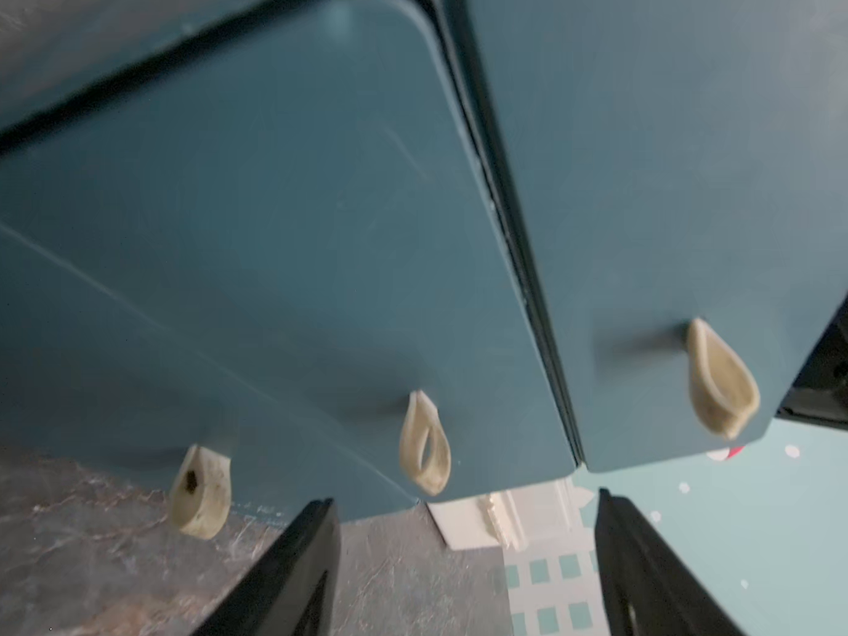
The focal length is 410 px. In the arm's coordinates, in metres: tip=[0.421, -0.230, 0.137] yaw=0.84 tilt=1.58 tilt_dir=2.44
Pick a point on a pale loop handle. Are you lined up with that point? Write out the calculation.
Pale loop handle: pixel (420, 428)
Spot straight below the gripper: (40, 633)
Error right in the picture ≈ -0.014 m (as if seen from straight overhead; perspective puts the point's pixel right of the landing spot)
Error up in the picture ≈ 0.018 m
Picture right, in the arm's axes = (cos(yaw), sin(yaw)) = (cos(0.84), sin(0.84)) = (0.667, 0.745)
Picture up, in the arm's axes = (-sin(yaw), cos(yaw)) = (-0.745, 0.667)
Move = error right × picture right + error up × picture up = -0.014 × (0.667, 0.745) + 0.018 × (-0.745, 0.667) = (-0.023, 0.002) m
New position = tip + move = (0.421, -0.230) + (-0.023, 0.002) = (0.398, -0.228) m
Length of the move = √((-0.023)² + 0.002²) = 0.023 m
Lined up (within 0.02 m)? 0.023 ≥ 0.02, so no
